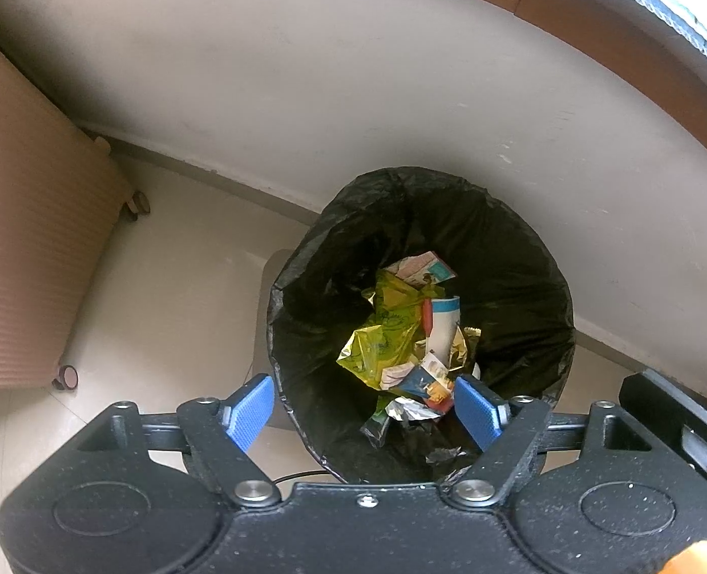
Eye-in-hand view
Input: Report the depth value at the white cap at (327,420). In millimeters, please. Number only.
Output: can't see any white cap
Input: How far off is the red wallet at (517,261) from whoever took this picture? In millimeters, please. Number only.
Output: red wallet not found
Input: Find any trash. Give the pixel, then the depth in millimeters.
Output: (410,341), 430mm
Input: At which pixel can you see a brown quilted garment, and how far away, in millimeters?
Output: brown quilted garment not found
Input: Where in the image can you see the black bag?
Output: (511,280)
